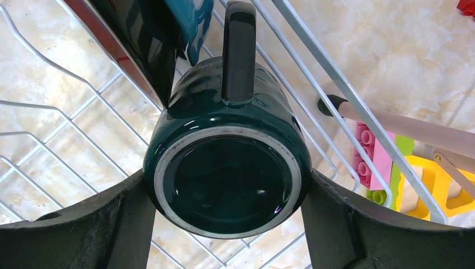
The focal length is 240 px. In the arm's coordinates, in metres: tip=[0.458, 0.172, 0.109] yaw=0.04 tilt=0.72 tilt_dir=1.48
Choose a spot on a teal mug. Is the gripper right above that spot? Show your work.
Teal mug: pixel (228, 165)
Spot straight below the gripper: (231, 169)
Gap right in the picture ≈ -0.004 m
Gap up in the picture ≈ 0.015 m
Picture right, in the arm's axes = (cos(yaw), sin(yaw)) = (cos(0.04), sin(0.04)) = (0.999, 0.040)
Picture up, in the arm's axes = (-sin(yaw), cos(yaw)) = (-0.040, 0.999)
Move = gap right × picture right + gap up × picture up = -0.004 × (0.999, 0.040) + 0.015 × (-0.040, 0.999) = (-0.005, 0.015) m
Goal = tip + move = (0.458, 0.172) + (-0.005, 0.015) = (0.453, 0.187) m
Length of the move = √((-0.005)² + 0.015²) = 0.016 m
Lined up (within 0.02 m)? 0.016 < 0.02, so yes
